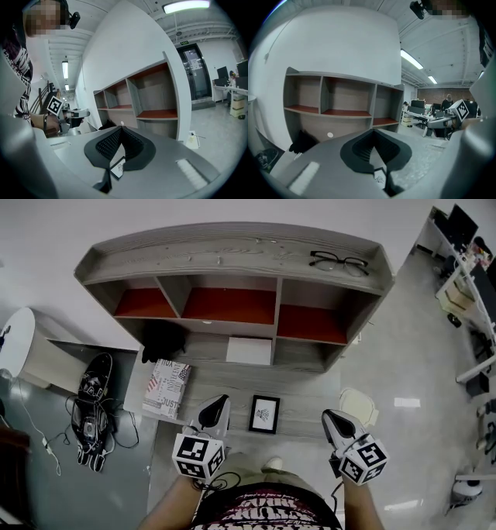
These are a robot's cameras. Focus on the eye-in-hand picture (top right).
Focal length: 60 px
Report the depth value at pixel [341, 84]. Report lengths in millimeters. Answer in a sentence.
Seen from the camera, pixel [341, 84] lies at a depth of 387 mm.
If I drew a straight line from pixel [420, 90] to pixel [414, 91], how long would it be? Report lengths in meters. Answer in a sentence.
The vector from pixel [420, 90] to pixel [414, 91] has a length of 0.645 m.
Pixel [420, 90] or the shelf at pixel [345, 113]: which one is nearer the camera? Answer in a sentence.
When pixel [420, 90] and the shelf at pixel [345, 113] are compared by distance to the camera, the closer is the shelf at pixel [345, 113].
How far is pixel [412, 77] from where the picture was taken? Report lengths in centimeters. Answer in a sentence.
Pixel [412, 77] is at a depth of 309.3 cm.
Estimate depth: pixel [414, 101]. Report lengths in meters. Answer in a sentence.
The distance between the lens and pixel [414, 101] is 2.213 m.
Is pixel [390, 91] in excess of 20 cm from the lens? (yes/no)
yes
